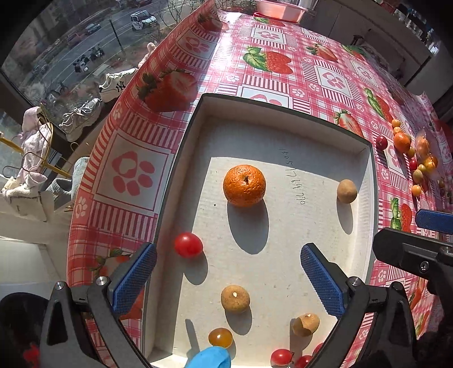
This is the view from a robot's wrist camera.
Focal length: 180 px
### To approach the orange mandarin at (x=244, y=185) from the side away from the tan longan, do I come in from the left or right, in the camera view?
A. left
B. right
A

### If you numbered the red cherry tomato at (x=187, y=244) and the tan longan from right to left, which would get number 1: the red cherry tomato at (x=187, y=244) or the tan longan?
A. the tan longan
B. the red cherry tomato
A

